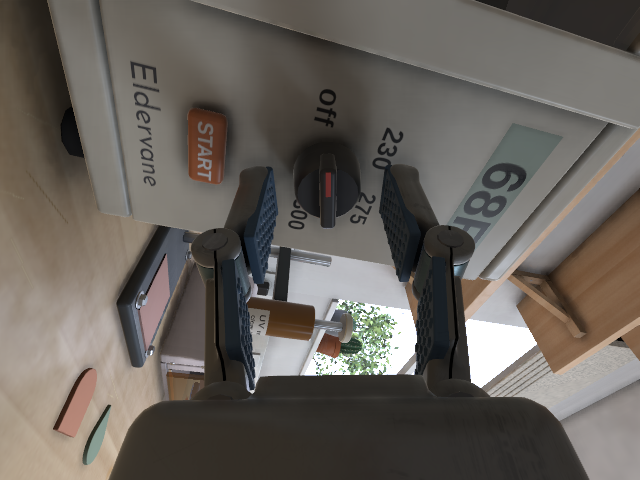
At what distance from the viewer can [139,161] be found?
0.154 m

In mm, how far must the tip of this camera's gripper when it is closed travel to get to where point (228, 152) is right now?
56

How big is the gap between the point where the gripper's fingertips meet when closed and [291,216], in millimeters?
45

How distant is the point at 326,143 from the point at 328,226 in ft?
0.120

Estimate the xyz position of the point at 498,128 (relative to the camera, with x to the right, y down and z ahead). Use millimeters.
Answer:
(78, -49, 146)

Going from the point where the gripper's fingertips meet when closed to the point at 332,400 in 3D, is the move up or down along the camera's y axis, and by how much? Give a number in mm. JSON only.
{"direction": "down", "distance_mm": 40}

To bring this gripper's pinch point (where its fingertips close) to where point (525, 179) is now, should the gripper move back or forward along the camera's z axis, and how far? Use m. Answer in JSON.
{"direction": "forward", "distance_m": 0.027}

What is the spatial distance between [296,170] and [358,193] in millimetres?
29

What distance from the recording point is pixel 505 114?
141 millimetres

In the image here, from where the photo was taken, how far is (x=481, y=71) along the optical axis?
0.384 feet

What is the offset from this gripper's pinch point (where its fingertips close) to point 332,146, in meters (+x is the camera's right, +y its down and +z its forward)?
(0.002, -0.028, 0.009)

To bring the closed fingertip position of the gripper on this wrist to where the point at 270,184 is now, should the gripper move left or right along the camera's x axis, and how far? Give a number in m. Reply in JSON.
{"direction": "left", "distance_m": 0.024}

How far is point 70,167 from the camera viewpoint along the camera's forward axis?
177 mm

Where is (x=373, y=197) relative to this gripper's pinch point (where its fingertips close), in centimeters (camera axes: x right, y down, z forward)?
(2.3, -0.9, 3.3)

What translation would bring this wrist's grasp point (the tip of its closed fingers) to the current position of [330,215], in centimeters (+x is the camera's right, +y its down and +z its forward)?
(0.1, 0.2, 0.8)

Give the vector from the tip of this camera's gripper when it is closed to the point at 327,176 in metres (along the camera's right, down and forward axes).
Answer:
(-0.001, -0.012, -0.005)

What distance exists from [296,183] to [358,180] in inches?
1.04

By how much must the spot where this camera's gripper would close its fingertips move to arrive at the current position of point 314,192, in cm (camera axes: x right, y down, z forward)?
(-0.6, -0.7, 0.7)

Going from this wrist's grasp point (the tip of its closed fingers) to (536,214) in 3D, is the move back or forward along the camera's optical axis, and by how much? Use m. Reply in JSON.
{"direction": "forward", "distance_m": 0.043}

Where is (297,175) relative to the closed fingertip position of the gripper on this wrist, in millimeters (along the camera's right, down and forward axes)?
(-14, -15, 8)
